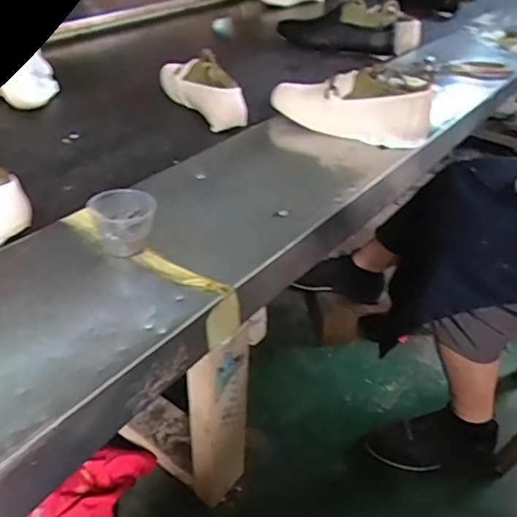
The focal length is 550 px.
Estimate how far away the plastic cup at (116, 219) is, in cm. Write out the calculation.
Edge pixels: (85, 207), (156, 207)
Physical size parallel to the image plane ≈ 7.3 cm
Apparent size = 156 - 85 = 71 px
Depth = focal length · physical size / apparent size = 550 · 7.3 / 71 = 56.5 cm
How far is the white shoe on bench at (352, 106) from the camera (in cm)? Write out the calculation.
Edge pixels: (272, 89), (429, 120)
Physical size parallel to the image plane ≈ 23.5 cm
Apparent size = √((429 - 272)² + (120 - 89)²) = 160 px
Depth = focal length · physical size / apparent size = 550 · 23.5 / 160 = 80.8 cm
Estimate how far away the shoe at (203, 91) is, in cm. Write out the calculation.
Edge pixels: (174, 62), (228, 130)
Physical size parallel to the image plane ≈ 14.8 cm
Apparent size = √((228 - 174)² + (130 - 62)²) = 87 px
Depth = focal length · physical size / apparent size = 550 · 14.8 / 87 = 93.6 cm
